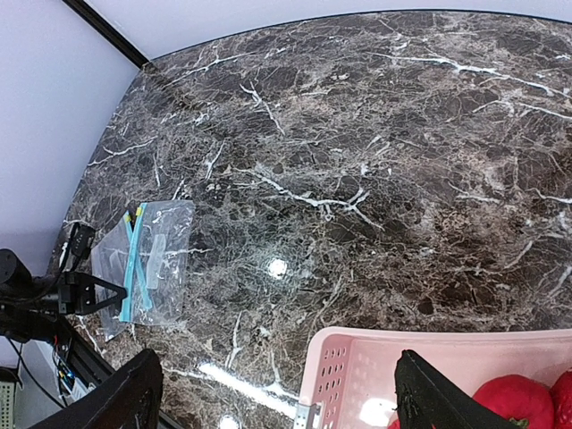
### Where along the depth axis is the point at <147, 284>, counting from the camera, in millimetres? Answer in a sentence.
The depth is 435 mm.

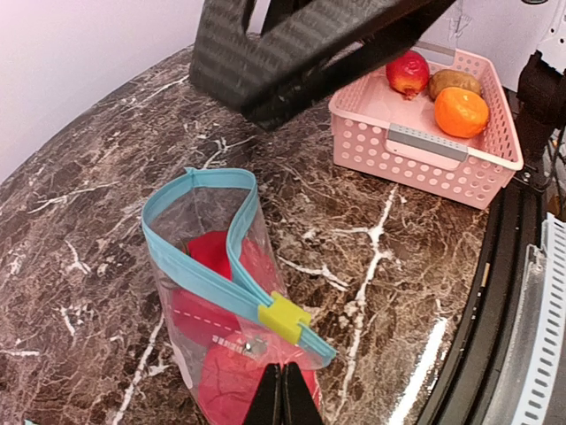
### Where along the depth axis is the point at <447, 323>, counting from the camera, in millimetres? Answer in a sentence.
The depth is 227 mm.

